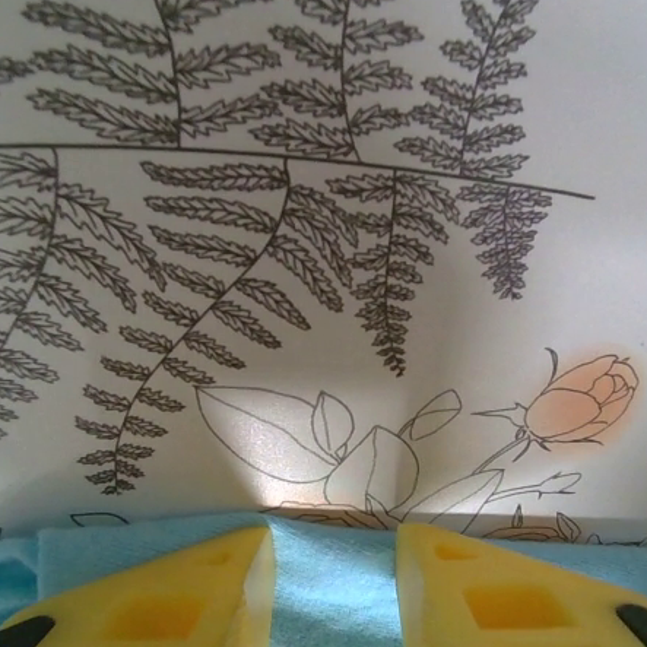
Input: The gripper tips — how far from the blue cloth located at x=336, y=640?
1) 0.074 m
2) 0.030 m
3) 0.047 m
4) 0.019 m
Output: 4) 0.019 m
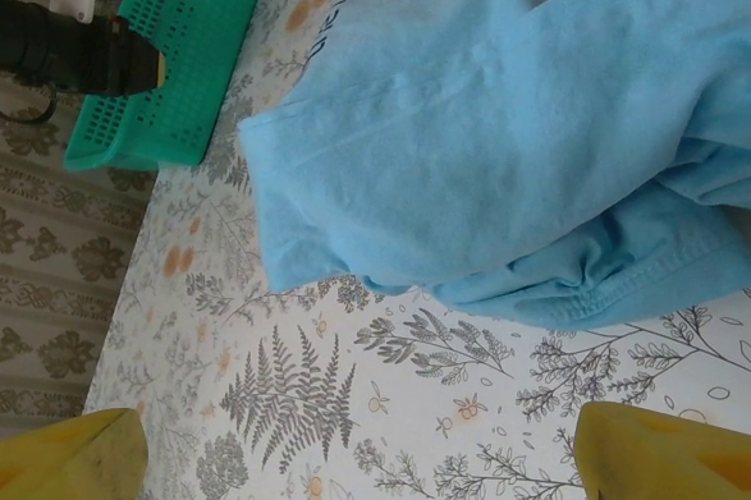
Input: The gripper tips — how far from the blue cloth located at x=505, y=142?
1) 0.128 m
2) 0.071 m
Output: 1) 0.128 m
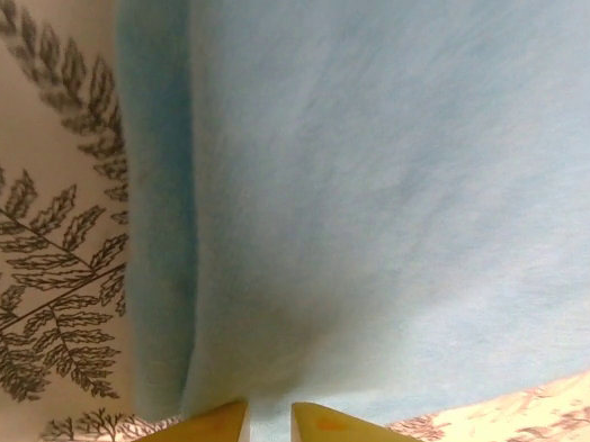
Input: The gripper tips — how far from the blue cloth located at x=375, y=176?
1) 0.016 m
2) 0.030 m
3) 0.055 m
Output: 3) 0.055 m
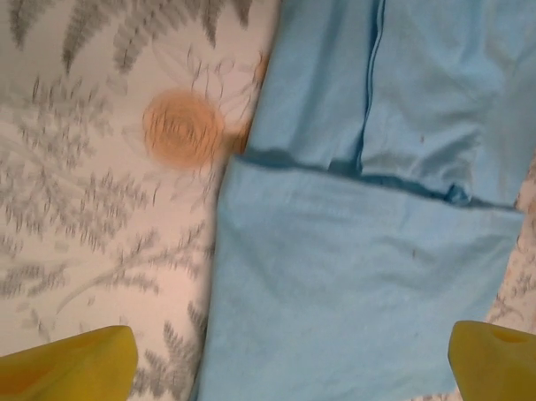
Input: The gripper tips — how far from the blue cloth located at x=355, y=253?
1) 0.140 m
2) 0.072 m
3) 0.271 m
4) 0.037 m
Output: 1) 0.140 m
